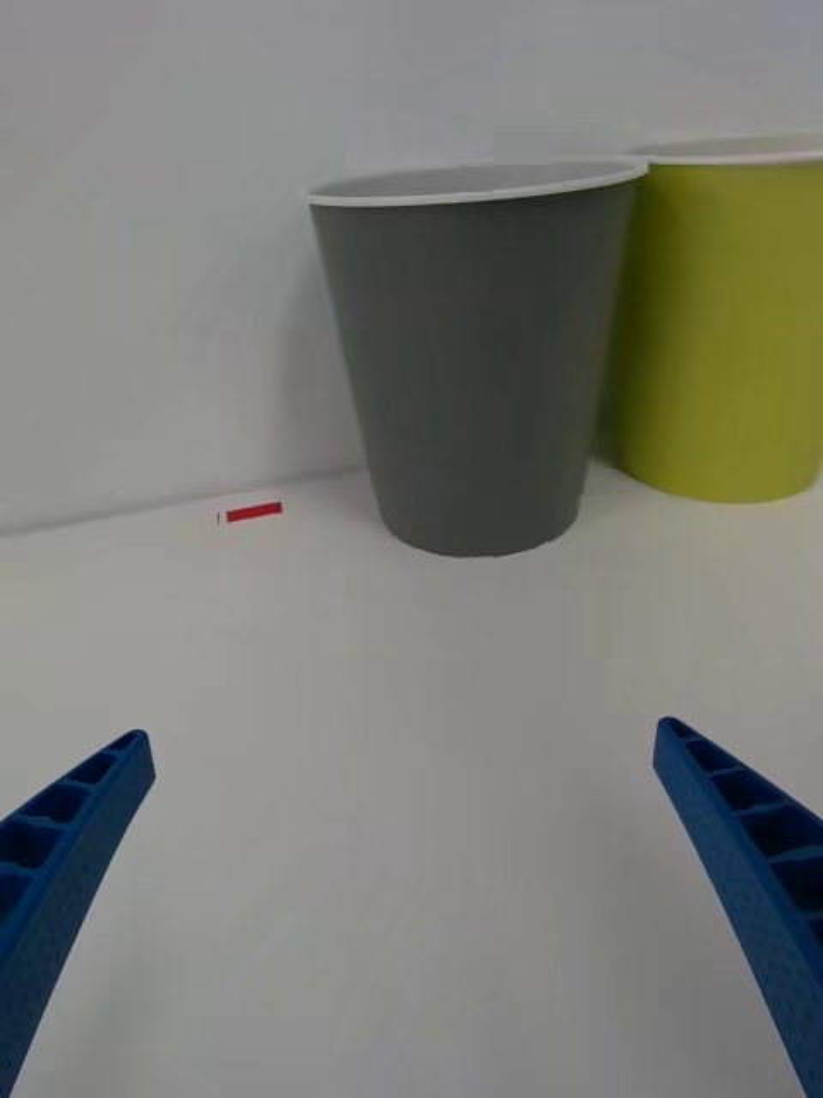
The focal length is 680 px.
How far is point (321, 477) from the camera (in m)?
0.59
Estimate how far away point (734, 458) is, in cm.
48.2
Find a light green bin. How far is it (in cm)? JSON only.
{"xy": [727, 325], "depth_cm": 43.1}
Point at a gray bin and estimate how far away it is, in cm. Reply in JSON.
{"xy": [472, 380], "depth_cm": 39.1}
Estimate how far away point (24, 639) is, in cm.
42.7
